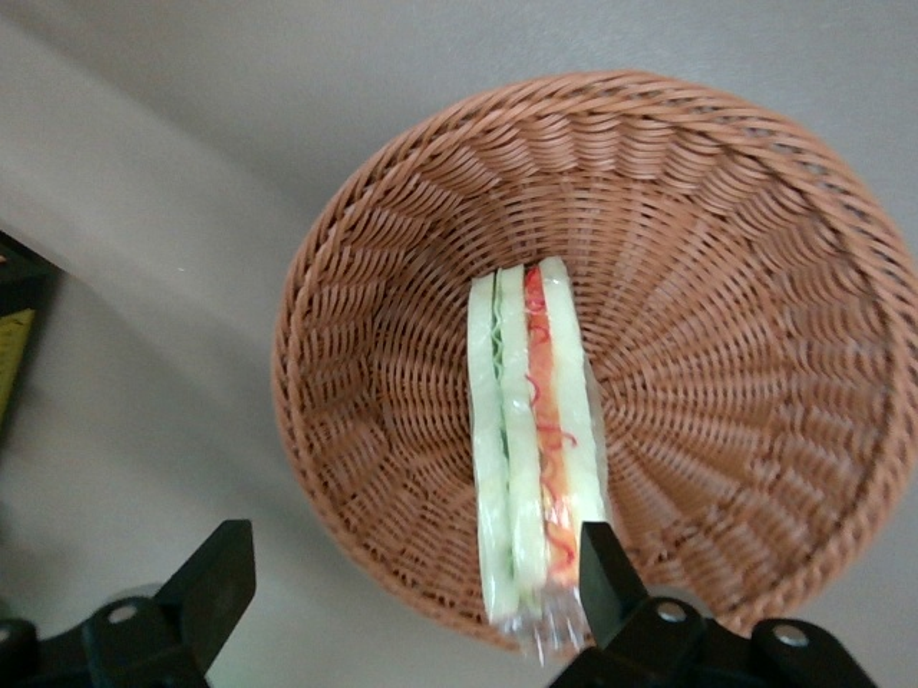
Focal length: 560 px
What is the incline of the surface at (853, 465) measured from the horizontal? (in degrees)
62
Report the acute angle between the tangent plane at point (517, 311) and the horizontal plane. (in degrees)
46
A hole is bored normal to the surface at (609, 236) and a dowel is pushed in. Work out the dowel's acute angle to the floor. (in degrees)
83
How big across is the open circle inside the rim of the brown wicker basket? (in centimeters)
27
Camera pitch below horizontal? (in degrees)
69
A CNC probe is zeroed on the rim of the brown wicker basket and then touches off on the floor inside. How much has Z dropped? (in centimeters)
4
